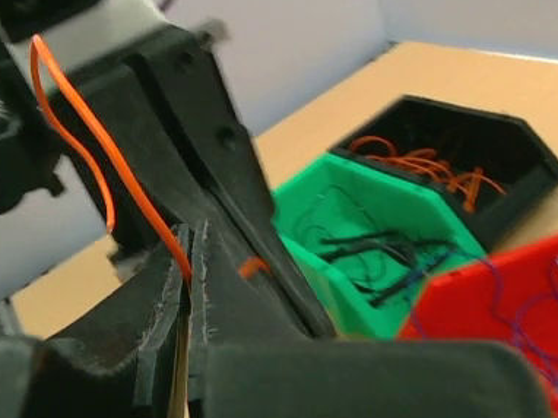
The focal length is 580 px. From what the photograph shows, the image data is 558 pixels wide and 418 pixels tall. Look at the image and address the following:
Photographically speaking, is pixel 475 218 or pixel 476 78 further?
pixel 476 78

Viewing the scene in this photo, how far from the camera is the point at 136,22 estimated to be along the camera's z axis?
208mm

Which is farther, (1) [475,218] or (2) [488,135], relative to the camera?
(2) [488,135]

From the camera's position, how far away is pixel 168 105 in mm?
204

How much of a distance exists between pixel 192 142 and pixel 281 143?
600 mm

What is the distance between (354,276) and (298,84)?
17.44 inches

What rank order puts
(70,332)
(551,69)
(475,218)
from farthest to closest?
1. (551,69)
2. (475,218)
3. (70,332)

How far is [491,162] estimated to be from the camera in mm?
587

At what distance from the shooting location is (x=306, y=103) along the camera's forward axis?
0.93 metres

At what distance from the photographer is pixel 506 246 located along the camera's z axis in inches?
20.92

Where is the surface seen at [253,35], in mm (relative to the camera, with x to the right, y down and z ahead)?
(-38, -254, 833)

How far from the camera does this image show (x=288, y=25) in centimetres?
86.0

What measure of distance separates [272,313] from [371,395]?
0.186 feet

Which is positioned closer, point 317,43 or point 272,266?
point 272,266

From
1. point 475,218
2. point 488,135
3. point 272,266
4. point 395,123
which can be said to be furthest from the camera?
point 395,123

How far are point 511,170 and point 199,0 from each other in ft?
1.50

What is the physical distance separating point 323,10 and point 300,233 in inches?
17.59

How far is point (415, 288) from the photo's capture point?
0.47m

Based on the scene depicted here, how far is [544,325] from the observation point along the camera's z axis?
448 millimetres

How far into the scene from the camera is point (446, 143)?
62.3 centimetres

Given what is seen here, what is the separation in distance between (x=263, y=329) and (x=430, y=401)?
5.1 centimetres

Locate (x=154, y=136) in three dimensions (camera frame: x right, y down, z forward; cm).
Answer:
(-4.5, -2.6, 20.3)

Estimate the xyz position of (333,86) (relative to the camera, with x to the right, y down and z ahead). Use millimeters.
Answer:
(88, -200, 946)
